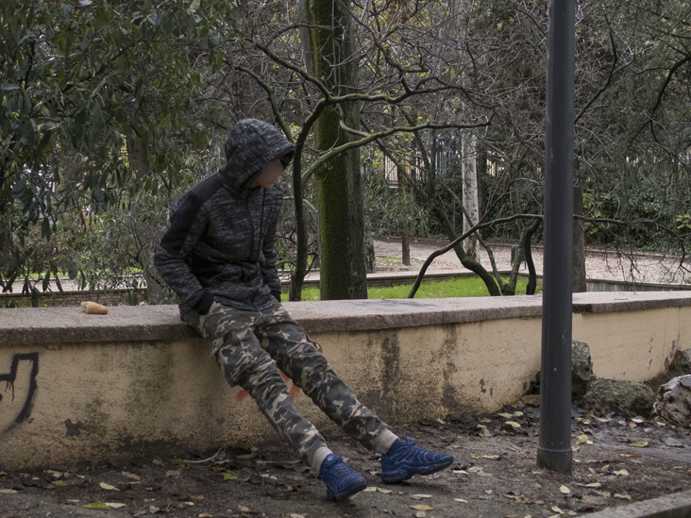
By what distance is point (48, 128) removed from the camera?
13.9 ft

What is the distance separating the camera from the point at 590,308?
619cm

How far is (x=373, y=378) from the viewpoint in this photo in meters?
4.82

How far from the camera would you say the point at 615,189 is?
31.4 ft

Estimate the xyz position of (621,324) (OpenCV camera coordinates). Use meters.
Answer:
(2.33, 0.55, 6.53)

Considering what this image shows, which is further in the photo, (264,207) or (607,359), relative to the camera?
(607,359)

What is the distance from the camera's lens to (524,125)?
828cm

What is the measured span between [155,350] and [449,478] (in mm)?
1647

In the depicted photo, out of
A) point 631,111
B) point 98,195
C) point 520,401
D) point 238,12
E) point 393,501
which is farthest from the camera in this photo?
point 631,111

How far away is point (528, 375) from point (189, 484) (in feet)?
9.38

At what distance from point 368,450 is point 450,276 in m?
11.5

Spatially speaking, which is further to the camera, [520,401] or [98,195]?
[520,401]

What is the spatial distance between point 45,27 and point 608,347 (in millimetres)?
4767

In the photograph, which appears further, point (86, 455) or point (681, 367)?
point (681, 367)

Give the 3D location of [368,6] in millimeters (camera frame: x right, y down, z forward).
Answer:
(226, -2461, 7647)

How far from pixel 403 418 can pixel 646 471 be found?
147 centimetres

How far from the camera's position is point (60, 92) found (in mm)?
4590

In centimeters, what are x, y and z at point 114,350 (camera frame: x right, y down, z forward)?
(-113, 45, 393)

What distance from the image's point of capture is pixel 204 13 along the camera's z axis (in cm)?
489

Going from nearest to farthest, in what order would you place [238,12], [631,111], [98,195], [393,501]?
[393,501] < [98,195] < [238,12] < [631,111]

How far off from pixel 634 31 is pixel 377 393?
593 centimetres

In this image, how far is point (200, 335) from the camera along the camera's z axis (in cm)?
408

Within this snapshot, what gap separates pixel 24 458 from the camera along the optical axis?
375cm
